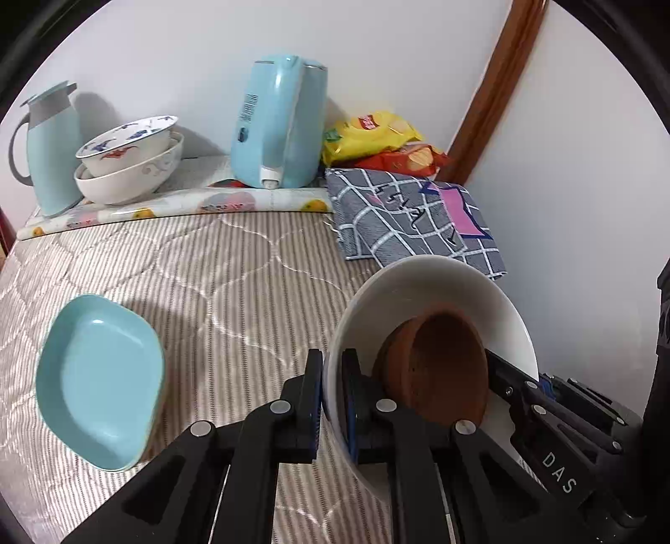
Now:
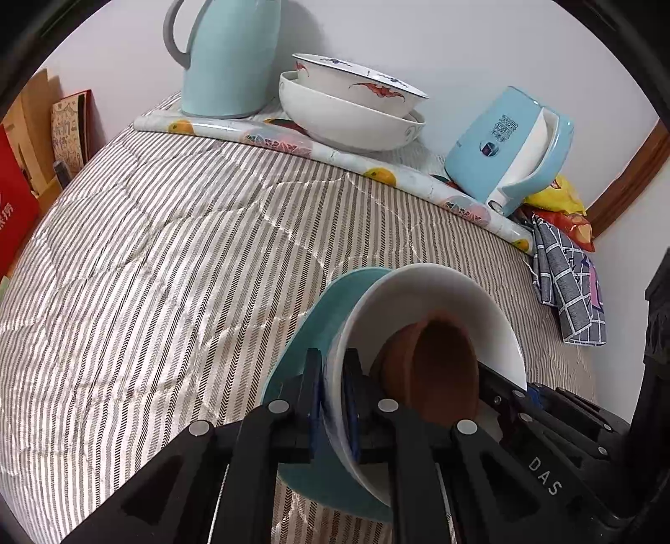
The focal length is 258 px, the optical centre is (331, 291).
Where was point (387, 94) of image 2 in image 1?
[121, 153]
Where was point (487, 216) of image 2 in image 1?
[248, 199]
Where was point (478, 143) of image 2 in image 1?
[237, 133]
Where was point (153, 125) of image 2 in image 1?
[26, 234]
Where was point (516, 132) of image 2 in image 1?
[257, 104]
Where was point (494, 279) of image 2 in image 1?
[255, 258]
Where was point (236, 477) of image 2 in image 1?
on the gripper
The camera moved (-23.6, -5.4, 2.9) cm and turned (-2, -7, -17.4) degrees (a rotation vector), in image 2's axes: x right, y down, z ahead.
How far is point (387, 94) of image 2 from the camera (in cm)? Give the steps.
In image 1: (121, 153)
Lens distortion: too large to triangulate
Estimated depth: about 20.3 cm
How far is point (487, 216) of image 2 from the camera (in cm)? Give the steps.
In image 1: (248, 199)
Lens distortion: too large to triangulate
Estimated depth: about 28.9 cm
